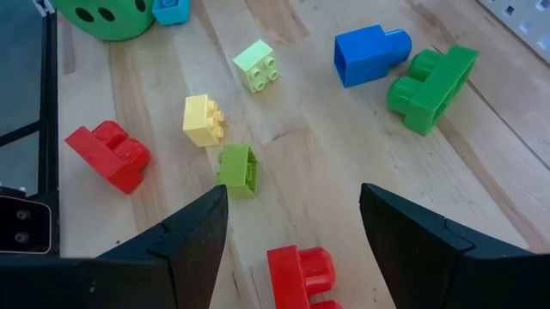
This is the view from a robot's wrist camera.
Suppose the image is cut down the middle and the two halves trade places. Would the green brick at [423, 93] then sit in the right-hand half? no
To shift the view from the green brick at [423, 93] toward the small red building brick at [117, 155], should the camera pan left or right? left
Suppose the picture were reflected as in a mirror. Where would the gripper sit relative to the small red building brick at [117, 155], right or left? left
